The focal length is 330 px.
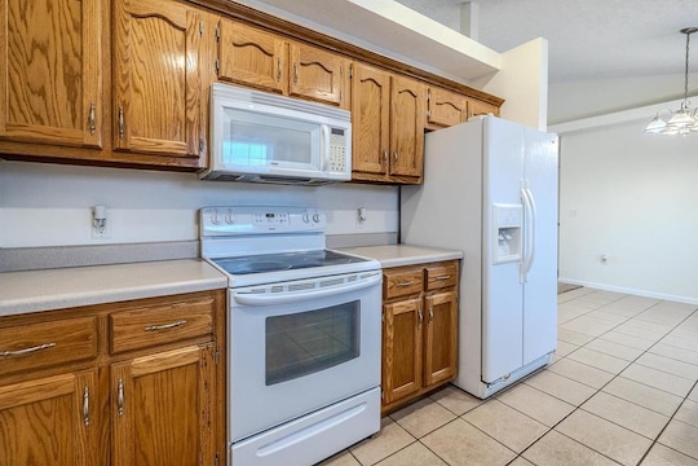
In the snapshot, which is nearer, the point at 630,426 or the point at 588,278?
the point at 630,426

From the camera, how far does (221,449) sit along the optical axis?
56.0 inches

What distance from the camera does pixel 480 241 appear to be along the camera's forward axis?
2.20 metres

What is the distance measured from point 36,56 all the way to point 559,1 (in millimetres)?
3409

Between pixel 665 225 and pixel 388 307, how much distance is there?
4.89 m

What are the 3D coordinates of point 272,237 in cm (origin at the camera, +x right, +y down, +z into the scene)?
(-48, 2, 205)

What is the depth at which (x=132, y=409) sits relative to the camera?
123 centimetres

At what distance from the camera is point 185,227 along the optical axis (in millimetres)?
1859

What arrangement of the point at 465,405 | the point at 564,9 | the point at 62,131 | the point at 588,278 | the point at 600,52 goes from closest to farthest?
the point at 62,131, the point at 465,405, the point at 564,9, the point at 600,52, the point at 588,278

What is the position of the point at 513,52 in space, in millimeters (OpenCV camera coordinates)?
(1462, -1611, 2912)

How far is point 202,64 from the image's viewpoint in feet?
5.13

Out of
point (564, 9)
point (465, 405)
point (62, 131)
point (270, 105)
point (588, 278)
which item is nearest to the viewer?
point (62, 131)

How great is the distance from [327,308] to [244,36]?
57.3 inches

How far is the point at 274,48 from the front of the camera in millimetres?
1761

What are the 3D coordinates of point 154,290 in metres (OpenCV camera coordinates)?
(-0.73, 0.21, 1.23)

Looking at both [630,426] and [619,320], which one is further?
[619,320]

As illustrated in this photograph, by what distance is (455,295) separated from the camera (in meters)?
2.32

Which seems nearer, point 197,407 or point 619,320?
point 197,407

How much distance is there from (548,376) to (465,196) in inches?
60.6

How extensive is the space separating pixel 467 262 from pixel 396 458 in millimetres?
1226

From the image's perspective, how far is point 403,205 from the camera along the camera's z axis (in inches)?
108

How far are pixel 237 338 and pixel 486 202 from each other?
1.66 m

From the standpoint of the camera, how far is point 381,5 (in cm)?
211
